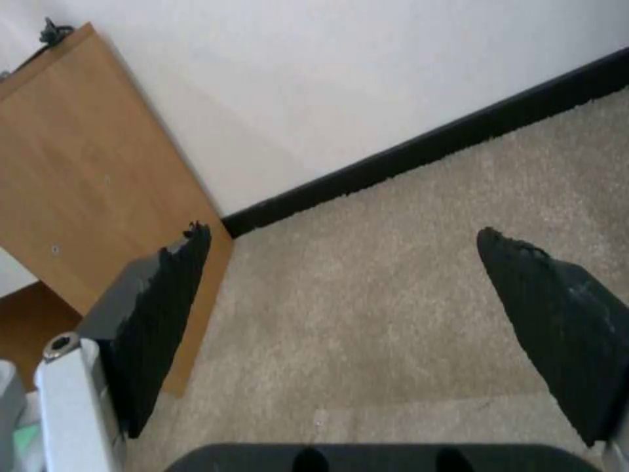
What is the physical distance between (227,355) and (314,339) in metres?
0.19

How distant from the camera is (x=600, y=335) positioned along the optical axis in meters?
0.07

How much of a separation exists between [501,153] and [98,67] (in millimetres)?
721

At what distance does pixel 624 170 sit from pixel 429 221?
0.26 meters

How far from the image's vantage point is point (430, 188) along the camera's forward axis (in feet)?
1.94

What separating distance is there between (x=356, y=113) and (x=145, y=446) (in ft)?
1.98

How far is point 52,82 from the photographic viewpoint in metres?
0.49

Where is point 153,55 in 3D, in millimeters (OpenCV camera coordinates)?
(-299, -253, 584)

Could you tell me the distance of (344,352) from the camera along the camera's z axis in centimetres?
48.6

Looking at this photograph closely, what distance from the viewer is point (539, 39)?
48.3cm

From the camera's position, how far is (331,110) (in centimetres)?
60.0

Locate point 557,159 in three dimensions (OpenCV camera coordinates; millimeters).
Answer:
(378, -91, 492)

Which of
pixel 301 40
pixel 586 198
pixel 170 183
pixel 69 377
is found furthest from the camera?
pixel 170 183

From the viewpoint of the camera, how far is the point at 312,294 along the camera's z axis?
58.4 cm

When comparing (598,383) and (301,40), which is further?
(301,40)

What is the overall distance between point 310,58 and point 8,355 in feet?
2.56

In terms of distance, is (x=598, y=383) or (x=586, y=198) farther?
(x=586, y=198)

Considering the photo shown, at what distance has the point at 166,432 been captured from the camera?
56.7cm

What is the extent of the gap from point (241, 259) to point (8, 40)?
1.776 ft

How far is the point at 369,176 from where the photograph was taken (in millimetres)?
668

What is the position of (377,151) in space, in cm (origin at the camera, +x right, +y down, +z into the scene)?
(12.6, -13.0, 64.0)

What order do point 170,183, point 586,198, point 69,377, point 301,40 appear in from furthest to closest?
point 170,183 > point 301,40 > point 586,198 > point 69,377
